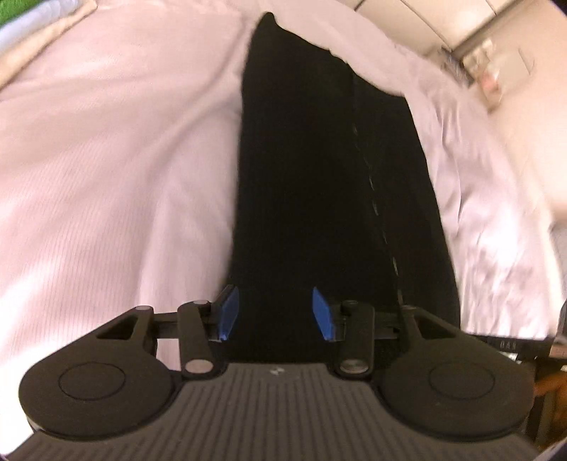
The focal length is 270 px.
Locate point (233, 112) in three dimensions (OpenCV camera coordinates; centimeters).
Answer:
(-4.5, -11.1, 23.3)

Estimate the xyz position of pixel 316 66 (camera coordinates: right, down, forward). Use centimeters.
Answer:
(5.1, -24.0, 33.7)

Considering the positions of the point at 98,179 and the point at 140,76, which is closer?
the point at 98,179

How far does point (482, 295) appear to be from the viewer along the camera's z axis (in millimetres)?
367

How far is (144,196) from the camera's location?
0.162 metres

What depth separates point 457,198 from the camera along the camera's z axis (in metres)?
0.464

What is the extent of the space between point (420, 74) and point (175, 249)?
33.59 inches

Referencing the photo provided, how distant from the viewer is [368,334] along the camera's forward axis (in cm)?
7.6

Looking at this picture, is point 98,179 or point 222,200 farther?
point 222,200

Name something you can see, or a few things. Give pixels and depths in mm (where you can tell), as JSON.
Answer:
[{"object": "white bed sheet", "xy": [117, 170], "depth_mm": 158}, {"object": "black garment", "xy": [312, 170]}, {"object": "pale folded cloth", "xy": [46, 32]}]

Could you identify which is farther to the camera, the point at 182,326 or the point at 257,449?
the point at 182,326

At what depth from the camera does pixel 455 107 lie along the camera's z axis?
60.6cm

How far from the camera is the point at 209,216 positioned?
186 millimetres

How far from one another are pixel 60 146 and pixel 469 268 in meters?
0.553

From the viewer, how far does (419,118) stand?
19.43 inches

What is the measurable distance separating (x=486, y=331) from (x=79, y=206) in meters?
0.566

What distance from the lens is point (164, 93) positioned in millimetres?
197

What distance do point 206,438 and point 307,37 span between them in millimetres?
509
